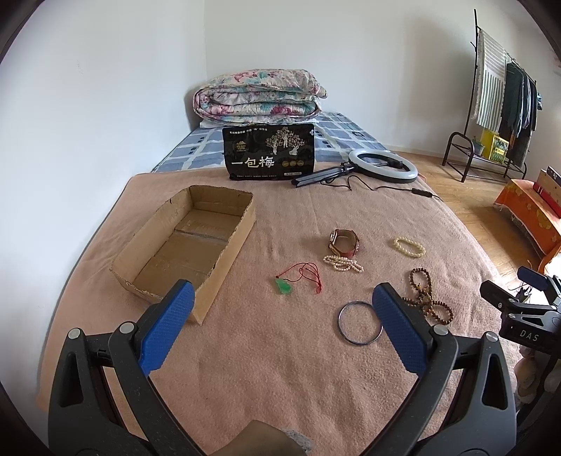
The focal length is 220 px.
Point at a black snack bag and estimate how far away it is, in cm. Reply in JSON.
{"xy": [269, 156], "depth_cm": 54.2}
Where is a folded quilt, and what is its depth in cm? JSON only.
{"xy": [258, 98], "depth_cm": 104.5}
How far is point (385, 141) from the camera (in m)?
1.70
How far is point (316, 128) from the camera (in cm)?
106.0
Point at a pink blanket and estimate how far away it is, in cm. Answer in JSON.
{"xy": [281, 368], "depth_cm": 22.4}
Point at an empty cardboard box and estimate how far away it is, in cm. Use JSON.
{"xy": [189, 242], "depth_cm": 38.5}
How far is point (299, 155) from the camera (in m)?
0.54
